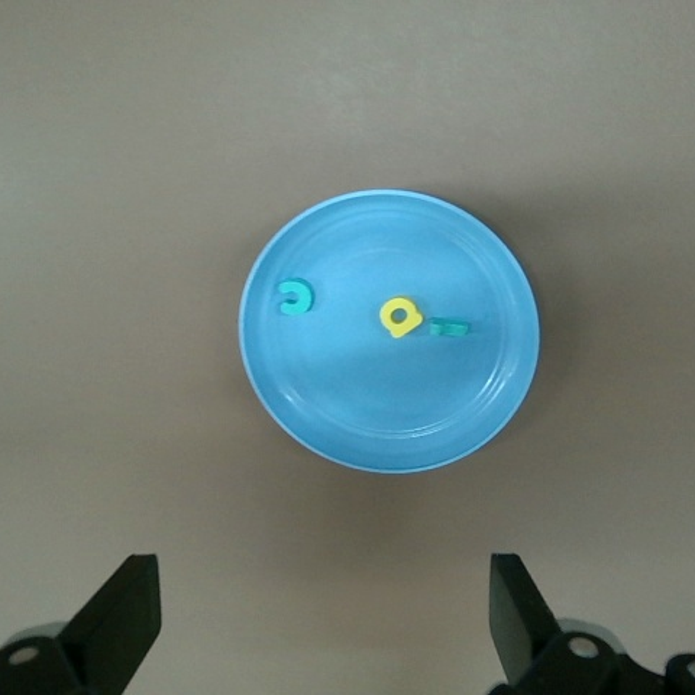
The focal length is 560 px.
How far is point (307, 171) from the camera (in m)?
0.360
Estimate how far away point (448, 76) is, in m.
0.331
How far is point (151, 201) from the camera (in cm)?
38.0
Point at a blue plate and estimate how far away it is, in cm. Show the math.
Position in the image: (378, 401)
Edge pixels: (239, 330), (537, 330)
Apparent size = 537 - 239 = 298 px
Real size ~ 19.5 cm
Distance from the camera = focal length * real size / apparent size = 560 * 19.5 / 298 = 36.6 cm
